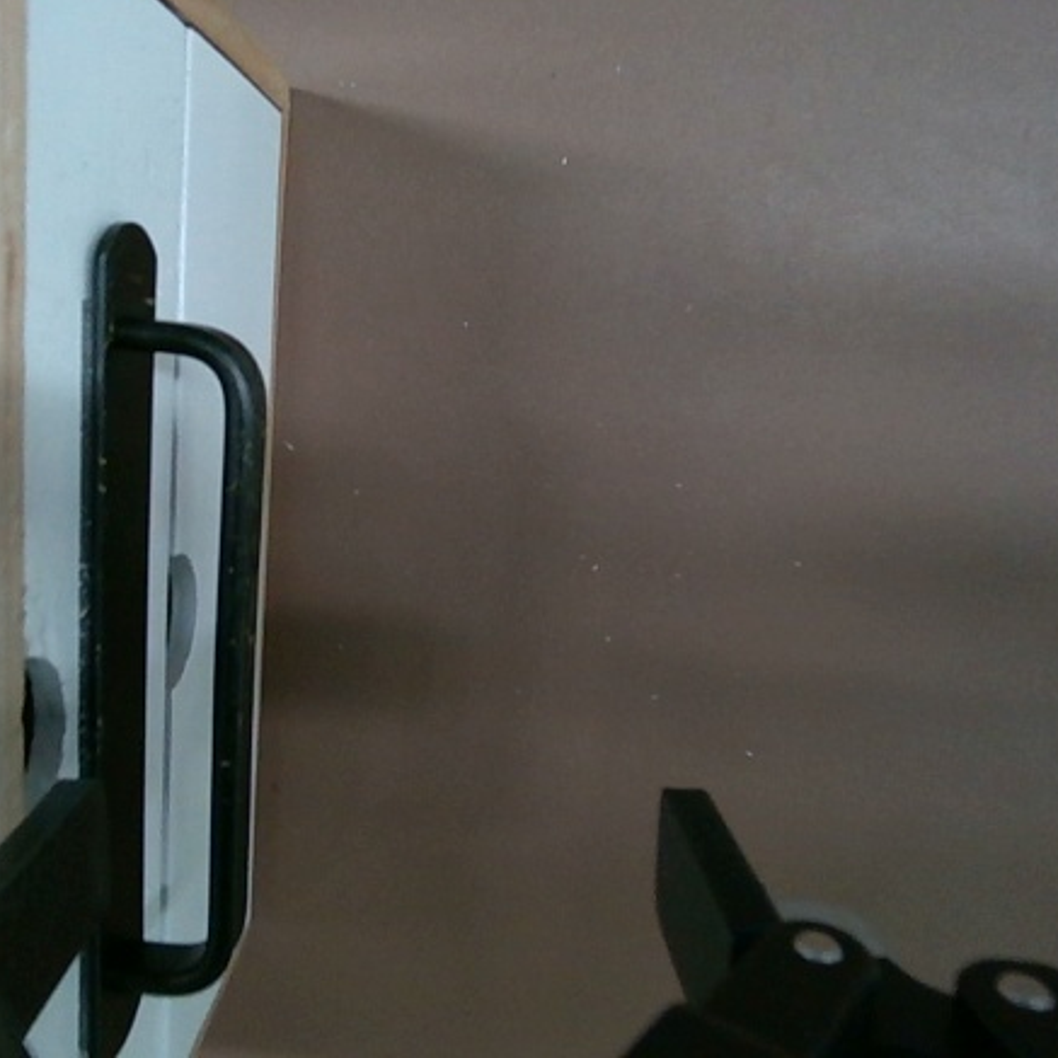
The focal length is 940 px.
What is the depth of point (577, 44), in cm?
34.2
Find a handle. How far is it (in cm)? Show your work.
Pixel: (136, 967)
Edge pixels: (174, 325), (174, 993)
Size in the image = 993 - 325 = 668 px
Actual size ≈ 15.5 cm
Depth = focal length × actual size / size in the image = 940 × 15.5 / 668 = 21.8 cm
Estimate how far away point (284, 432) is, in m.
0.374
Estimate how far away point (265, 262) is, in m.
0.338
